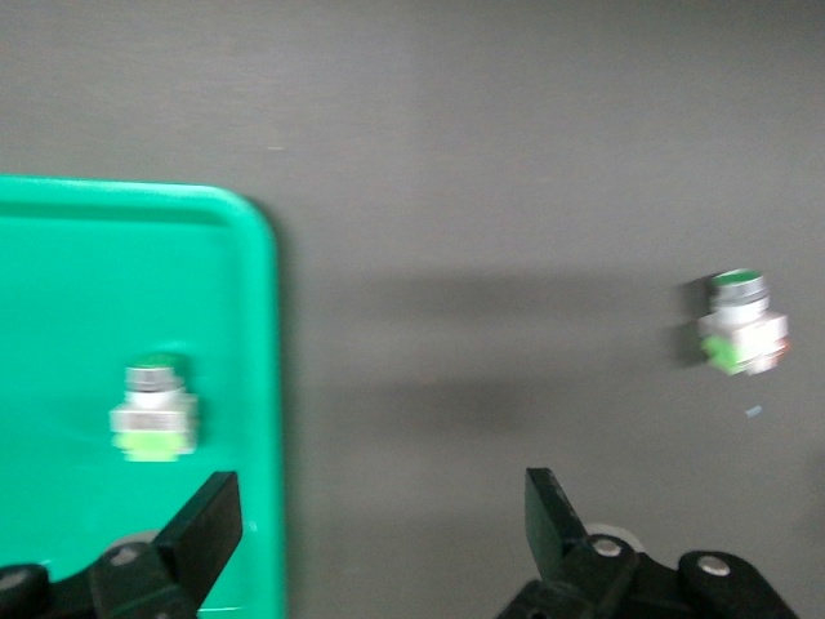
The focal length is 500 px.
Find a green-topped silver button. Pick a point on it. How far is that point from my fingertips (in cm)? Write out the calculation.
Where the fingertips would meet: at (385, 504), depth ≈ 16.4 cm
Green-topped silver button: at (154, 410), depth ≈ 30.1 cm
Forward = object depth - fingertip depth = 30.1 - 16.4 = 13.7 cm
Right of the fingertips ≈ -14.9 cm
Down from the fingertips ≈ -0.4 cm
Straight-line distance = sqrt(forward^2 + right^2 + down^2) = sqrt(13.7^2 + (-14.9)^2 + (-0.4)^2) = 20.2 cm
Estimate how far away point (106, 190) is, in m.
0.27
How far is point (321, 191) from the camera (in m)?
0.31
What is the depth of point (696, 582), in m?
0.09
